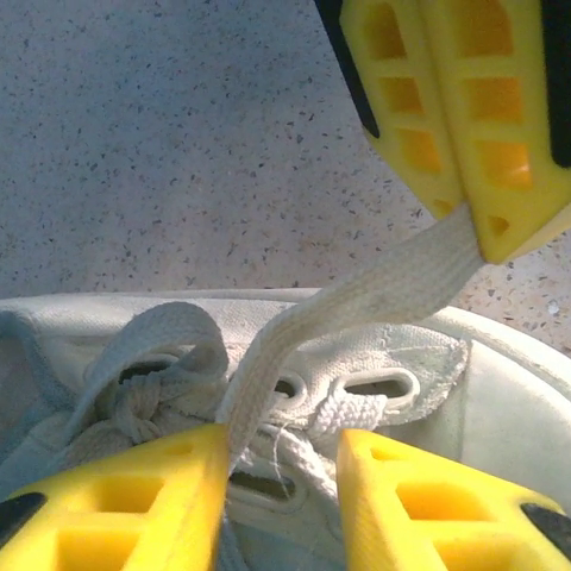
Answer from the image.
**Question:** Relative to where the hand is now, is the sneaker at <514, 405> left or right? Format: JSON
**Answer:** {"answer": "right"}

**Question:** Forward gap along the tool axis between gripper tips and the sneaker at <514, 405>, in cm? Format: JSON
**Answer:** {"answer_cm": 2.2}

